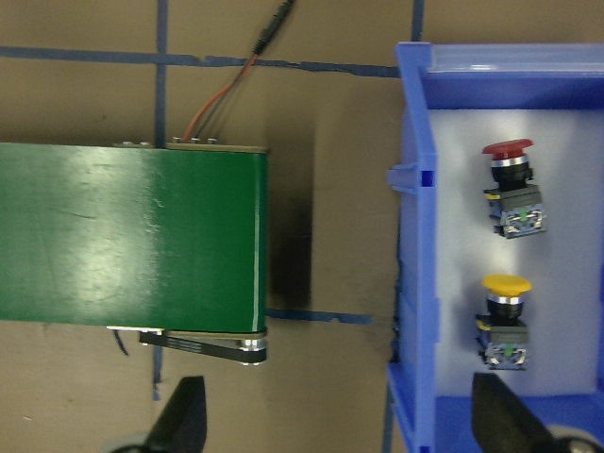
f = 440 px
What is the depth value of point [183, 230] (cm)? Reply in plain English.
It's about 37.0 centimeters away.
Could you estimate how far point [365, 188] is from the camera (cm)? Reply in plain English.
It's about 42.6 centimeters away.
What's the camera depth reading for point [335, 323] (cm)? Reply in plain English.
Its depth is about 44.2 centimeters.
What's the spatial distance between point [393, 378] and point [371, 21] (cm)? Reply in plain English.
It's about 33.6 centimeters.
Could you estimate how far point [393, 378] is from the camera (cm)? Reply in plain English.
That's 41.4 centimeters.
